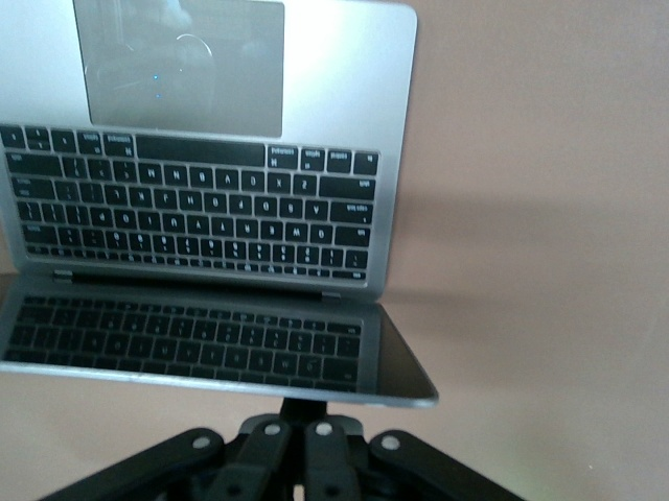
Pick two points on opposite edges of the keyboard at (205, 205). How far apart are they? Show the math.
Physical span ≈ 27.5 cm
Edges: (13, 191), (373, 218)
Span in pixels = √((373 − 13)² + (218 − 191)²) = 361 px
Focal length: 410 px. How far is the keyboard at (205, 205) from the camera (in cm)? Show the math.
Distance from the camera = focal length × physical span ÷ span in pixels = 410 × 27.5 ÷ 361 = 31.2 cm
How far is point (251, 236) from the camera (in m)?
0.314
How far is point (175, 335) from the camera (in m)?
0.238
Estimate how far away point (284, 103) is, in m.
0.278
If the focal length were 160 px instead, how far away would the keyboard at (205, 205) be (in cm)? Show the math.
Distance from the camera = focal length × physical span ÷ span in pixels = 160 × 27.5 ÷ 361 = 12.2 cm
